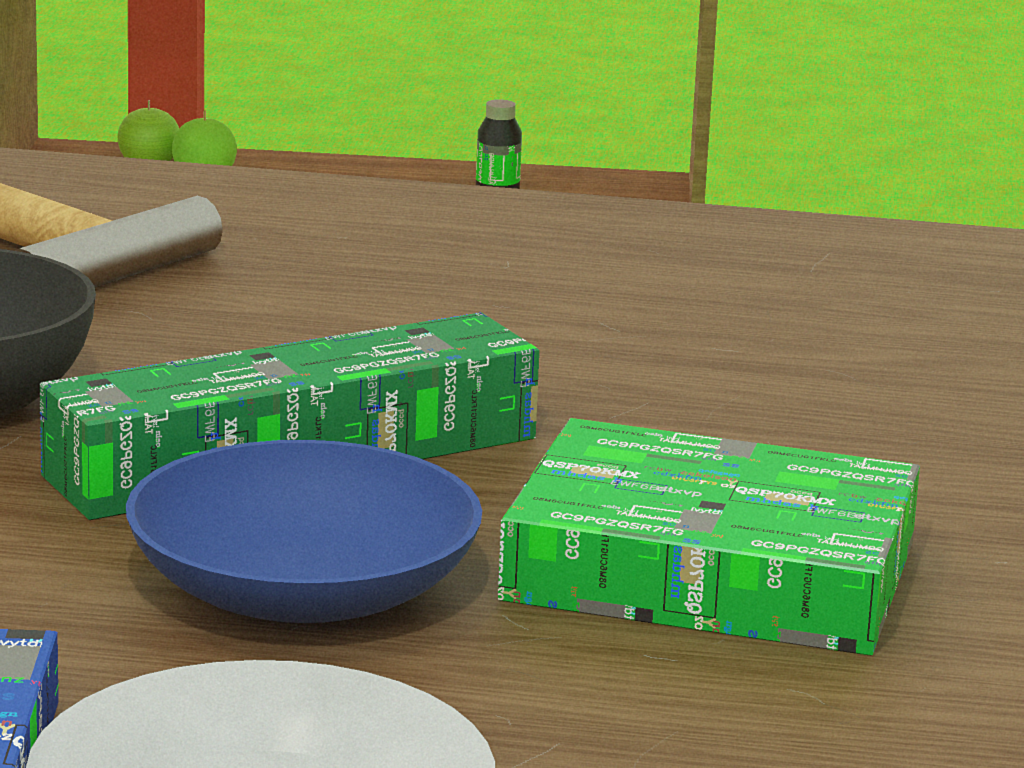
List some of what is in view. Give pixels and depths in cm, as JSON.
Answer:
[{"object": "hammer", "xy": [108, 239], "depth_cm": 141.3}, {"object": "box", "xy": [711, 535], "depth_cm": 111.1}]

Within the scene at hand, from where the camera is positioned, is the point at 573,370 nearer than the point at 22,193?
Yes

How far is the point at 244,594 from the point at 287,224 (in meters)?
0.469

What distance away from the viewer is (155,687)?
101.6cm

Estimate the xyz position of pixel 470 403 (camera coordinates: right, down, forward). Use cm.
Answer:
(-1.7, 0.8, 125.2)

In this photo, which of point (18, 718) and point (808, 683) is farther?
point (808, 683)

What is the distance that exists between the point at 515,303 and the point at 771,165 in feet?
9.382

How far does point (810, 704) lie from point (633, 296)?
1.334 ft

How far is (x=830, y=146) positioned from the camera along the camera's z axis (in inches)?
171.06

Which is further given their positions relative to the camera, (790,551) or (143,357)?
(143,357)

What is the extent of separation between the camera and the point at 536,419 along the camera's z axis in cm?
129.5

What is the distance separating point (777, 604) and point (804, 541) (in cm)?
2.5

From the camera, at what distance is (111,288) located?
142.2 cm

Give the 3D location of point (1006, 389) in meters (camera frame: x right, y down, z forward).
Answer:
(0.212, 0.002, 1.348)

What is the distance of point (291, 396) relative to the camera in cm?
120.8

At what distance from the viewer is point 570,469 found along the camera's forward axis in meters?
1.162

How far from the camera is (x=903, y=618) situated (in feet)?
3.709

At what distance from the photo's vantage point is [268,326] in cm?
138.4
